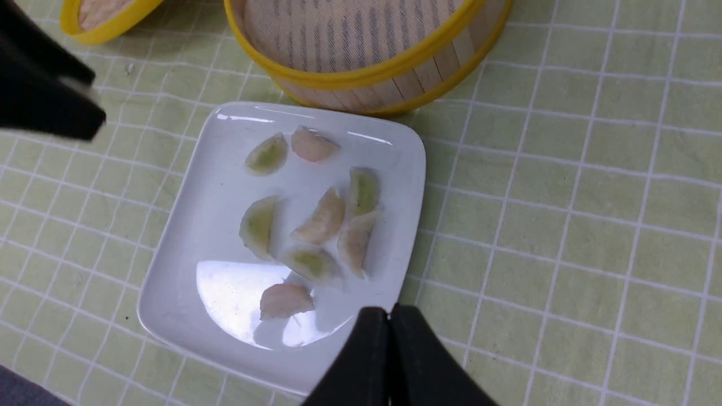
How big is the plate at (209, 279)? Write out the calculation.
True span ≈ 23.9 cm
Opposite edges: (239, 374), (338, 112)
Span in pixels = sqrt((338 - 239)^2 + (374 - 112)^2) = 280 px
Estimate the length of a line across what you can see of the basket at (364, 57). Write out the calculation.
True span ≈ 19.9 cm
Opposite edges: (251, 58), (483, 58)
Span in pixels = 483 - 251 = 232 px
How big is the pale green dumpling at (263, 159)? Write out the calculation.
True span ≈ 4.4 cm
Opposite edges: (246, 170), (287, 145)
Span in pixels = sqrt((287 - 246)^2 + (170 - 145)^2) = 48 px
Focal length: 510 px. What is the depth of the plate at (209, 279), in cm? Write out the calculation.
Depth = focal length * true span / span in pixels = 510 * 23.9 / 280 = 43.5 cm
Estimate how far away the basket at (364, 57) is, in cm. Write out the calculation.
Depth = focal length * true span / span in pixels = 510 * 19.9 / 232 = 43.7 cm
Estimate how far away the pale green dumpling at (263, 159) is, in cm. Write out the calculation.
Depth = focal length * true span / span in pixels = 510 * 4.4 / 48 = 46.8 cm
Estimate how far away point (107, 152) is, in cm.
56.0
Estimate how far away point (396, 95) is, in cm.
43.2
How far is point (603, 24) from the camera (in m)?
0.422
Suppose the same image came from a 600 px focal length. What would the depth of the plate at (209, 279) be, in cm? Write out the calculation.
Depth = focal length * true span / span in pixels = 600 * 23.9 / 280 = 51.2 cm
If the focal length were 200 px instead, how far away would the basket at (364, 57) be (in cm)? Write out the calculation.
Depth = focal length * true span / span in pixels = 200 * 19.9 / 232 = 17.2 cm
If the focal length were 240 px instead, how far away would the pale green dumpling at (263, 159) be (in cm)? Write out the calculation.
Depth = focal length * true span / span in pixels = 240 * 4.4 / 48 = 22.0 cm
